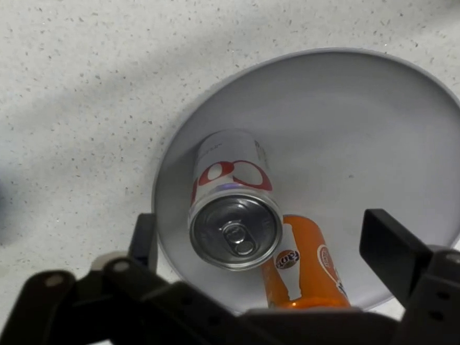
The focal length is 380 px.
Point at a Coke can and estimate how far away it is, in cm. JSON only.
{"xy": [234, 210], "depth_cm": 21.6}
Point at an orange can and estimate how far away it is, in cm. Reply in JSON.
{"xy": [301, 278], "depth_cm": 27.0}
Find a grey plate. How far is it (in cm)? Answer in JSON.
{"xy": [359, 124], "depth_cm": 29.4}
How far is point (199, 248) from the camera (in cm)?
22.7
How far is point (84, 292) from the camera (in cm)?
10.8
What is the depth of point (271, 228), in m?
0.22
